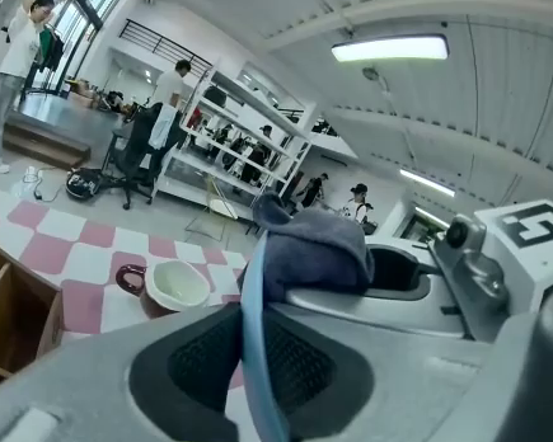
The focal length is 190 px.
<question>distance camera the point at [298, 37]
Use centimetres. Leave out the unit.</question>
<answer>181.3</answer>
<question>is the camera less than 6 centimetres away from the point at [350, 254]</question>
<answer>nope</answer>
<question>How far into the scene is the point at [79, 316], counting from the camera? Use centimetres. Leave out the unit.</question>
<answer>15.2</answer>
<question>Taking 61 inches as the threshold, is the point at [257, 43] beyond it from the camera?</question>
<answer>yep</answer>
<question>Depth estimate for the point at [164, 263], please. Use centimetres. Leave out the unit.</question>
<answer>25.3</answer>
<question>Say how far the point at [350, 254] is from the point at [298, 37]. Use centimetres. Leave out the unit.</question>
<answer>286.1</answer>
